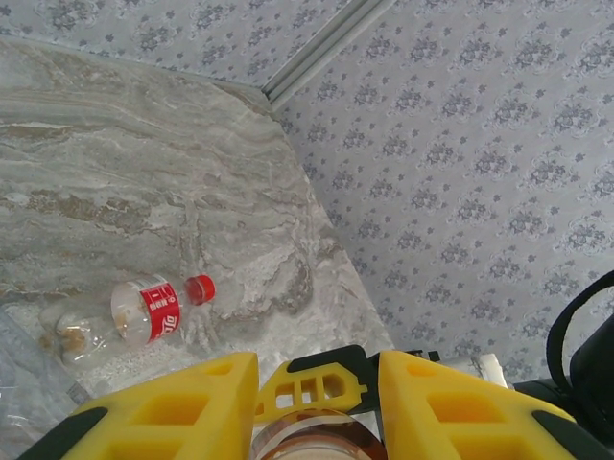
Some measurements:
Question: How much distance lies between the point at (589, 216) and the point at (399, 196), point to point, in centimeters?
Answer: 30.3 centimeters

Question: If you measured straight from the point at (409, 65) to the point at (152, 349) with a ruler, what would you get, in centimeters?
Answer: 61.3 centimeters

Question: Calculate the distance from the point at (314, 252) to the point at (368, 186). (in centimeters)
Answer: 19.9 centimeters

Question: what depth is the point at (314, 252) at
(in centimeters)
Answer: 65.2 centimeters

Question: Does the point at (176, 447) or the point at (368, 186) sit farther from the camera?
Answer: The point at (368, 186)

